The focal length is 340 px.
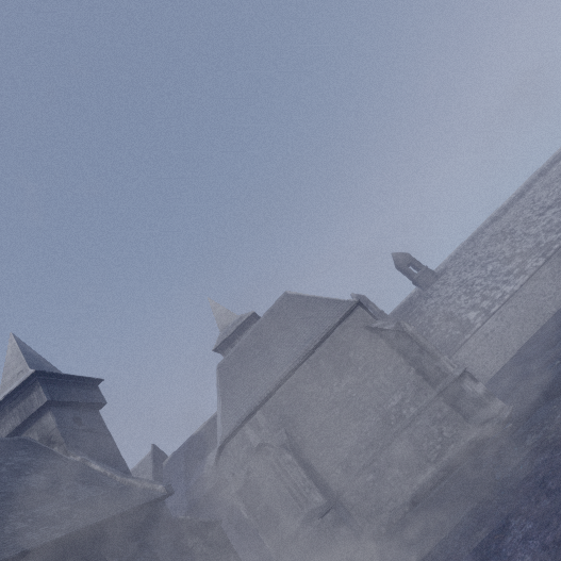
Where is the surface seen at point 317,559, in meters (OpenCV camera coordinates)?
(1.64, 12.12, 14.33)

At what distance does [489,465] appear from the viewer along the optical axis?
11.0 m

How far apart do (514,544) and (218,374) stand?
17161 millimetres

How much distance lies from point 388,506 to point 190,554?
7965mm

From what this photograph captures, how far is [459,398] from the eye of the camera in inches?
522

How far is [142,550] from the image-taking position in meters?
11.2

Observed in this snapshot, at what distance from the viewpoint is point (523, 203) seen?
31746 millimetres

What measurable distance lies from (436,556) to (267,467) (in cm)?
919

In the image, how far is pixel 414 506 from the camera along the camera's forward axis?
524 inches

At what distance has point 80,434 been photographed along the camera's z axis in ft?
54.1

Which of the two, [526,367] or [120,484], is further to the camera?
[526,367]

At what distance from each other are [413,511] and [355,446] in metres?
3.20

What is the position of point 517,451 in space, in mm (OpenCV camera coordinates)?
(7321, 5306, 10057)

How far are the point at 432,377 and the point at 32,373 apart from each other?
1816 centimetres

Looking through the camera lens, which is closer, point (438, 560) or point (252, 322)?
point (438, 560)

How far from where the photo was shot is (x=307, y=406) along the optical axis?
16.2 meters

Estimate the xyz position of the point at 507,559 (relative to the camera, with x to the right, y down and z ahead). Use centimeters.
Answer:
(454, 559, 647)

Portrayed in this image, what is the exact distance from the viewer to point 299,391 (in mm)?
16474

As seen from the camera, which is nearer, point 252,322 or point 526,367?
point 526,367

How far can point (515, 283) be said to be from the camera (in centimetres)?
2500

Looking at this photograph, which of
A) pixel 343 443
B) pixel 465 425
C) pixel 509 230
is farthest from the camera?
pixel 509 230

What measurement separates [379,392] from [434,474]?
3737 millimetres

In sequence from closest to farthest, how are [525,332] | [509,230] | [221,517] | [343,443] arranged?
[343,443] → [221,517] → [525,332] → [509,230]
